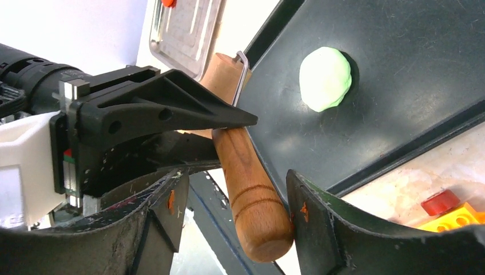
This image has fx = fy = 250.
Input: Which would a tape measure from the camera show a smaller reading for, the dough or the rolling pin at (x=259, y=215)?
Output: The rolling pin
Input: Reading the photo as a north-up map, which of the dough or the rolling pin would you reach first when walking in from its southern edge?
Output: The rolling pin
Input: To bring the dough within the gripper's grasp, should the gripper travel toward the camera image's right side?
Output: Yes
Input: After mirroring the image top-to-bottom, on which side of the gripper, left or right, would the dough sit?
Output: Right
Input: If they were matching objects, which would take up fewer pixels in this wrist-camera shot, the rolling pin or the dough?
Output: The dough
